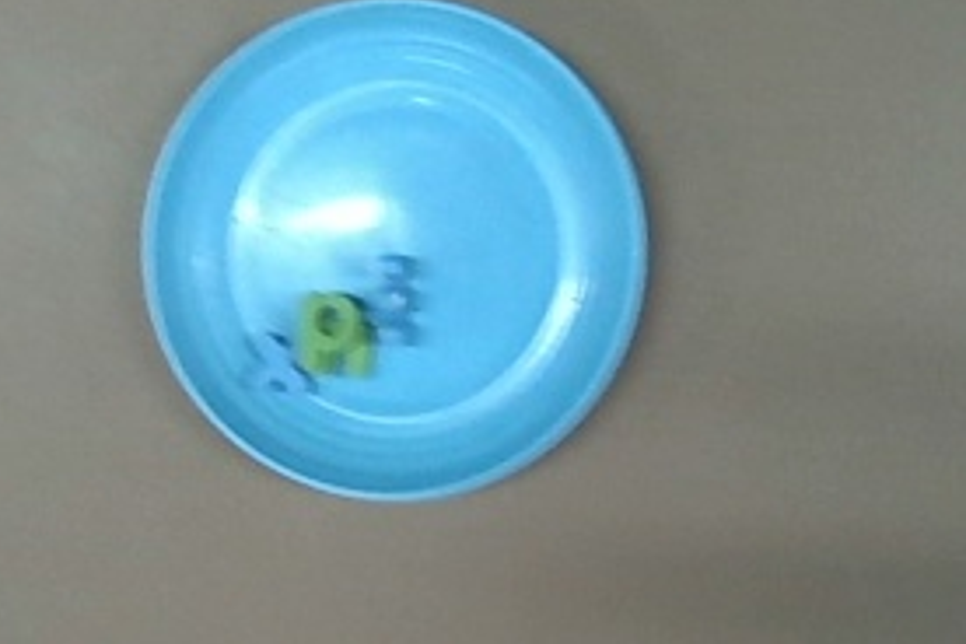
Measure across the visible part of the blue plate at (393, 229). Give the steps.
Real size ≈ 20.1 cm
Edge pixels: (145, 248), (645, 248)
Apparent size = 645 - 145 = 500 px
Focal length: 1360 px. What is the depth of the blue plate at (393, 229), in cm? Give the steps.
Depth = focal length × real size / apparent size = 1360 × 20.1 / 500 = 54.7 cm
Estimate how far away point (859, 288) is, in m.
0.546
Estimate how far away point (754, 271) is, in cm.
54.9
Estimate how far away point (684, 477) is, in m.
0.564
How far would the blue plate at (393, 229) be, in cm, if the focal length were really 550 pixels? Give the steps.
Depth = focal length × real size / apparent size = 550 × 20.1 / 500 = 22.1 cm
